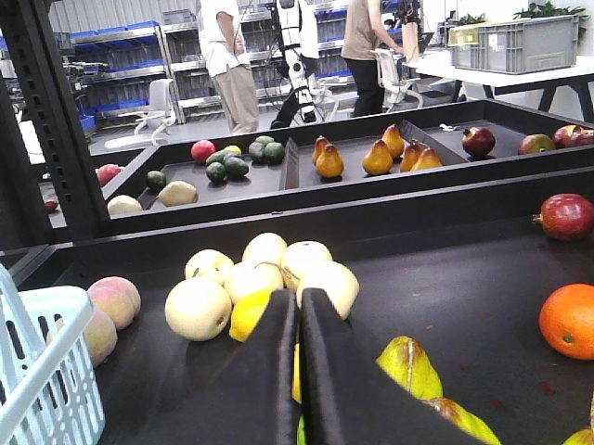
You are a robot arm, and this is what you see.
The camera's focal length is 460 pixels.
Depth to the grey crate @ column 524, row 43, please. [centimeters] Just the number.
207.2
In this image, is the spot at column 581, row 171 over 38 cm away from the camera?
Yep
If I'm looking through this camera, how far away is the spot at column 344, row 256? [centimeters] Just the number.
80.3
How much distance separates the camera from the spot at column 135, row 386? [centimeters] Just the number.
56.1
Estimate the distance between the camera and the spot at column 206, row 237. [centimeters] Just the number.
83.6
Can you tell how much farther the camera is from the spot at column 406, row 200 than from the spot at column 408, row 301? [centimeters] Just the number.
18.8
